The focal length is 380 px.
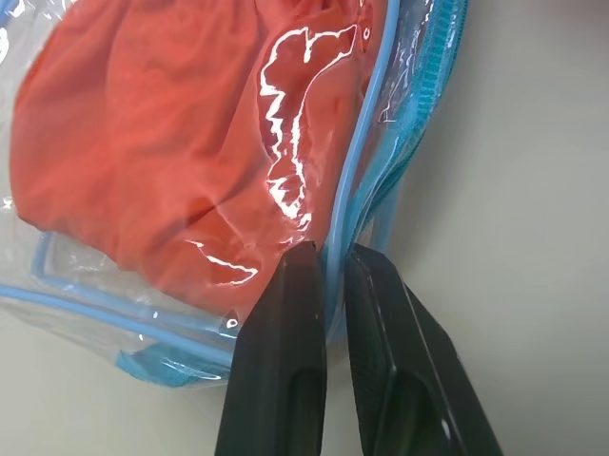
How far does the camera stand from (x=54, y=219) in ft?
0.495

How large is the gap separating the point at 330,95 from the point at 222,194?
45 mm

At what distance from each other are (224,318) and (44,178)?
10.8 cm

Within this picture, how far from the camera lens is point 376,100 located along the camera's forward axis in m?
0.100

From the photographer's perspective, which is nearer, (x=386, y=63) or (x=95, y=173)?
(x=386, y=63)

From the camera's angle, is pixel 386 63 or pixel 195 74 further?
pixel 195 74

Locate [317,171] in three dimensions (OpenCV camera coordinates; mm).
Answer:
(3, -16, 104)

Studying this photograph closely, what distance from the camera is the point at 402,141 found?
0.098m

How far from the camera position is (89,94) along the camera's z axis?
157 millimetres

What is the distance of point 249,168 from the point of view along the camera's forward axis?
0.117 meters

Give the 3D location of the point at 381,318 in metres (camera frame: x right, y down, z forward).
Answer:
(0.013, 0.016, 0.065)

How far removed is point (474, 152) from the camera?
11.4 cm

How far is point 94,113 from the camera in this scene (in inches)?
6.14

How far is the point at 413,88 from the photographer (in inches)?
3.90

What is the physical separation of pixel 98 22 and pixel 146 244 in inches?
4.22

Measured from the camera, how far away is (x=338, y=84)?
0.345ft

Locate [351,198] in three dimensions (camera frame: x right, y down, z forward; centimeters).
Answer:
(1.2, -0.8, 9.4)

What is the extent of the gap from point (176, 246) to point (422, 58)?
9.2 centimetres

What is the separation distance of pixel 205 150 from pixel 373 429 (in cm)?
9.8
